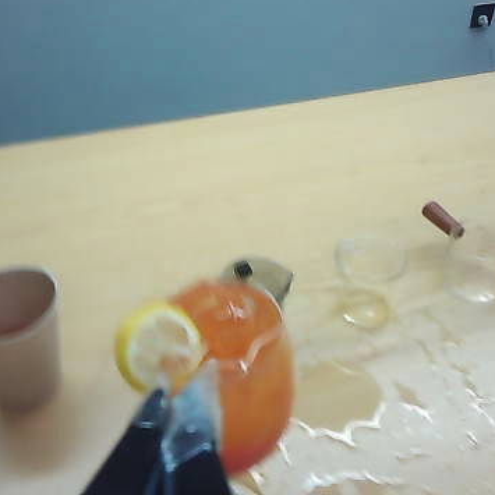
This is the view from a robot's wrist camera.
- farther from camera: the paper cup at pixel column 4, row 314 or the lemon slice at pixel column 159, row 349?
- My answer is the paper cup.
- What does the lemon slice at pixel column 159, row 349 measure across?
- Probably around 4.1 centimeters.
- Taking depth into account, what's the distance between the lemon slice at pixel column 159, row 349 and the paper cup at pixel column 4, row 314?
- Around 25.5 centimeters.
